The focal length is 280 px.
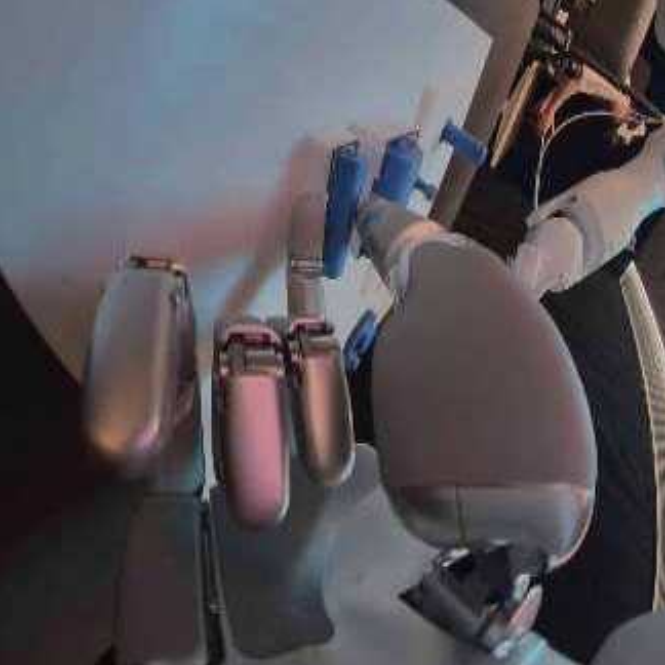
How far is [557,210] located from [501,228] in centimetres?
150.2

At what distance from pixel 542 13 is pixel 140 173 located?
33.09 inches

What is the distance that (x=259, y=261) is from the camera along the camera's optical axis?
0.126m

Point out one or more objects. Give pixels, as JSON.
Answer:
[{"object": "long blue block", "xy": [341, 208]}]

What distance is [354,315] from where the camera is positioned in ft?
0.992

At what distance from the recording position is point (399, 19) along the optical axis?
0.097m

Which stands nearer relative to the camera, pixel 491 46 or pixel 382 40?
pixel 382 40

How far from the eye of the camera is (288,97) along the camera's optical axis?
8.5cm

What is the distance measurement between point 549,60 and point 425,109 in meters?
0.697

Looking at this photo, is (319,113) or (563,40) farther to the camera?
(563,40)

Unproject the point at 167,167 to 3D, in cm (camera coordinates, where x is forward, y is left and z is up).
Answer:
(6.7, 4.9, 3.7)

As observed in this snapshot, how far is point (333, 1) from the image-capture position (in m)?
0.070

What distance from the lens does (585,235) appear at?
0.914 feet

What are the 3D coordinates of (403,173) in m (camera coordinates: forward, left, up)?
(0.128, -0.036, 0.064)

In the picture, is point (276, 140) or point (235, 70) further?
point (276, 140)

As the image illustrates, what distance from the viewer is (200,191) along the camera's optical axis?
80 mm

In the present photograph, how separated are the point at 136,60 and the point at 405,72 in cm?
14.0

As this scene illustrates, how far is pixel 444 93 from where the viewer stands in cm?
17.8
